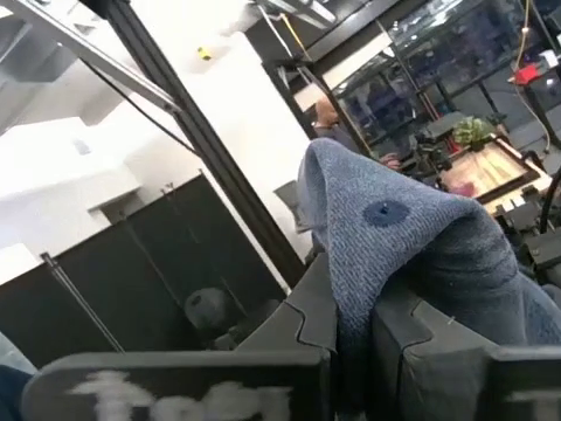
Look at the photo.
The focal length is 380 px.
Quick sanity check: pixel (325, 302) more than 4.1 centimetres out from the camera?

Yes

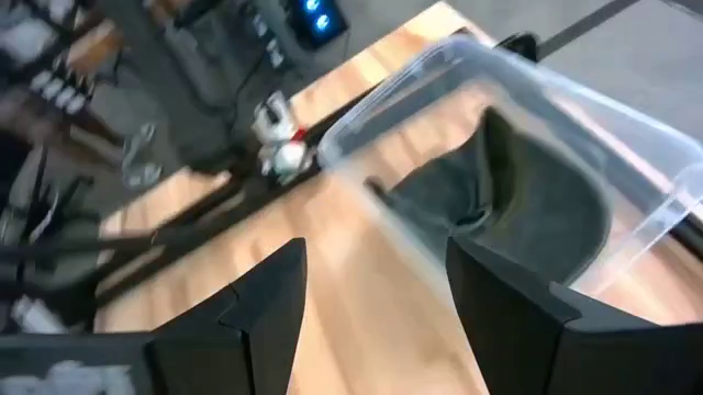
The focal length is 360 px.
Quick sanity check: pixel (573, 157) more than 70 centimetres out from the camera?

No

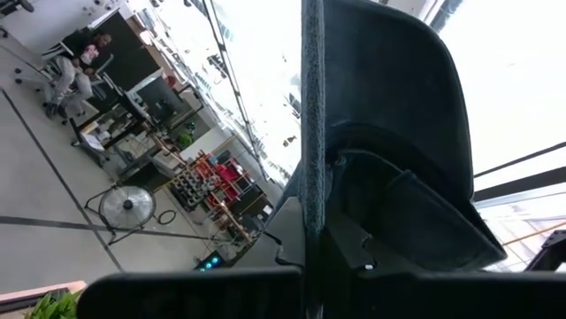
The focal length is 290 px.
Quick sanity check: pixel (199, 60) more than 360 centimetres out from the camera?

Yes

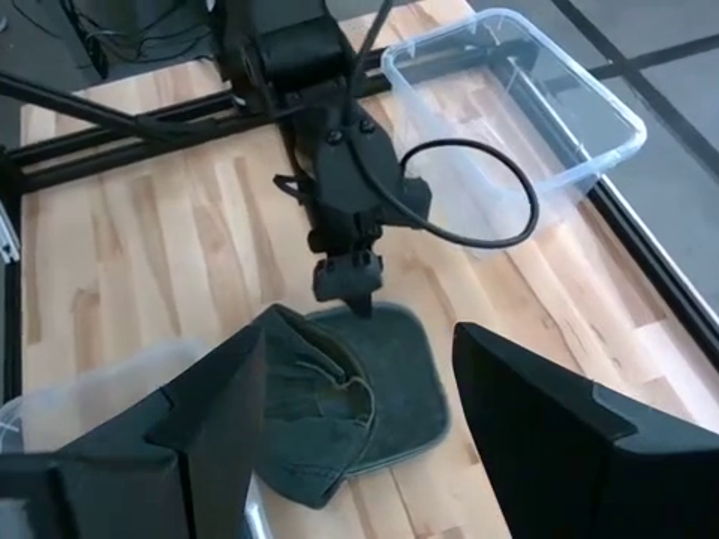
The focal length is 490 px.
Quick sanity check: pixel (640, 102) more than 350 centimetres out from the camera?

No

